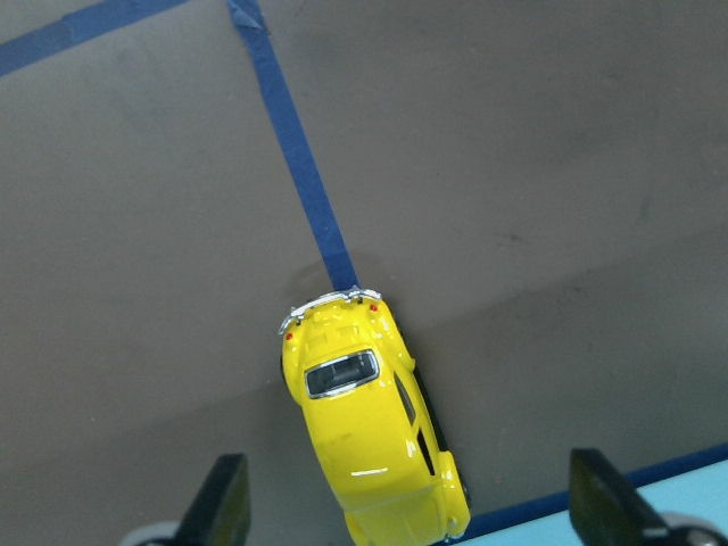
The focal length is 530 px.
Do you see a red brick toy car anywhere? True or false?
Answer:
false
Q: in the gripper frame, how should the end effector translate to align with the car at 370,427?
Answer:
Go 1.1 cm left and 0.3 cm up.
